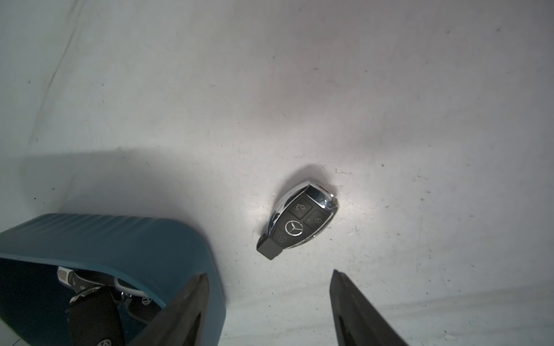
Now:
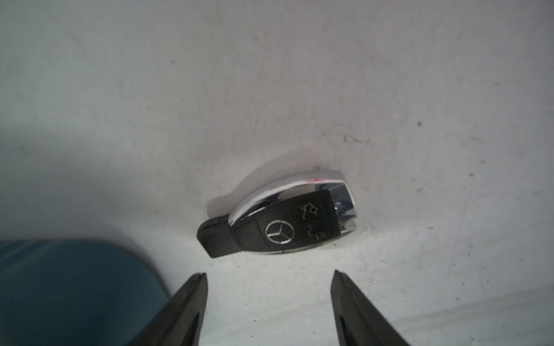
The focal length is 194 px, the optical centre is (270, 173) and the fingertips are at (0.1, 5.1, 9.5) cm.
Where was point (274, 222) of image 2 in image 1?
[289, 221]
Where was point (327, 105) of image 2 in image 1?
[324, 151]
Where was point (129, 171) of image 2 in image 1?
[204, 180]
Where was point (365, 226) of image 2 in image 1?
[352, 228]
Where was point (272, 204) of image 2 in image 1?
[288, 208]
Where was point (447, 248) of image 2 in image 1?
[412, 250]
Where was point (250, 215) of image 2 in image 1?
[277, 220]
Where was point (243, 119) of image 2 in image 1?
[274, 155]
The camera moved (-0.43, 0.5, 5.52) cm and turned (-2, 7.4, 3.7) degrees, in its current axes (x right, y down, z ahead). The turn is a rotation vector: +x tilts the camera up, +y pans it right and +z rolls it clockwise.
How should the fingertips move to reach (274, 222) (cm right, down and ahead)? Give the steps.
Same point in image 1: (289, 221)
Lens distortion: small
Corrected for the turn = (289, 221) rotated by (2, -7.4, -3.7) degrees = (267, 213)
Shift in y = 213 − 222 = -9 px, too small to triangulate
Estimated depth ≈ 8.6 cm
Right of the camera ≈ 0.2 cm
Down from the camera ≈ 2.0 cm
From the fingertips = (right, down, depth) − fingertips = (0.2, 2.0, 8.6) − (0.1, 5.1, 9.5) = (0.1, -3.1, -0.9) cm
Between the fingers? no
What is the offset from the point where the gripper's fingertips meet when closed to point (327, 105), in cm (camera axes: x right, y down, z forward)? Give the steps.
Same point in image 1: (324, 151)
Lens distortion: small
Corrected for the turn = (324, 151) rotated by (2, -7.4, -3.7) degrees = (296, 142)
Shift in y = 142 − 105 = 37 px
Pixels from centre = 142 − 173 = -31 px
Depth = (focal length × move down − pixels from centre × move ahead) ÷ shift = (194 × 0.5 − (-31) × 5.52) ÷ 37 = (97 − (-171.12)) ÷ 37 = 268.12 ÷ 37 = 7.2 cm
Right of the camera ≈ 2.1 cm
Down from the camera ≈ -2.3 cm
From the fingertips = (right, down, depth) − fingertips = (2.1, -2.3, 7.2) − (0.1, 5.1, 9.5) = (2.0, -7.4, -2.3) cm
Between the fingers? no
